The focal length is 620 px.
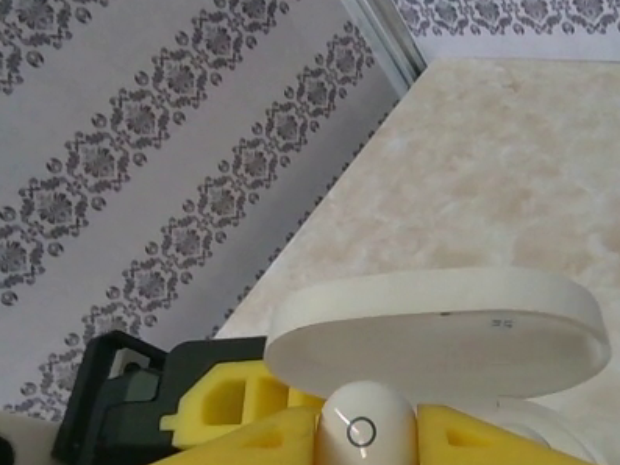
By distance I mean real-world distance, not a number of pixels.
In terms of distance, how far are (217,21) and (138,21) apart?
8.8 cm

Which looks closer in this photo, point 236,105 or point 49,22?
point 49,22

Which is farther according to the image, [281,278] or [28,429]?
[281,278]

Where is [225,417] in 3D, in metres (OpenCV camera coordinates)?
(-0.019, 0.042, 0.143)

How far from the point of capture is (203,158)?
2.255ft

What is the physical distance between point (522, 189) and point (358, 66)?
317 millimetres

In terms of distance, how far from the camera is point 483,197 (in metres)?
0.582

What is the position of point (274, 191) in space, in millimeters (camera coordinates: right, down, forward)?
(-42, -51, 751)

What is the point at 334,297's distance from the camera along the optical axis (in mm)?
100

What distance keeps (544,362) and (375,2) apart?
0.714m

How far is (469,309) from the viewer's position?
0.090 metres

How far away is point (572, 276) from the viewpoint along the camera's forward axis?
0.475 meters

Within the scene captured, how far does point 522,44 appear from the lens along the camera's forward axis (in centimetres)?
66.2

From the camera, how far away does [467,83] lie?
2.338 feet

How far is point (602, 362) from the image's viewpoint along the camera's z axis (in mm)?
102

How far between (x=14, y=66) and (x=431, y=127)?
0.426 metres

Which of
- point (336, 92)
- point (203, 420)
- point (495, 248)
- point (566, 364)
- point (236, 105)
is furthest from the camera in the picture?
point (336, 92)

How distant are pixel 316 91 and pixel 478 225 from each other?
0.296 m

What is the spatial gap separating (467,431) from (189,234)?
636mm

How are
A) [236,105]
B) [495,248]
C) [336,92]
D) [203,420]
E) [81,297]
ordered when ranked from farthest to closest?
[336,92] → [236,105] → [81,297] → [495,248] → [203,420]

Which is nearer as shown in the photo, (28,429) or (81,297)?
(28,429)

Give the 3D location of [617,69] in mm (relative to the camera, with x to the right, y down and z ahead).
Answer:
(309, -164, 586)

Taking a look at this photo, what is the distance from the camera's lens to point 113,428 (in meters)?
0.148
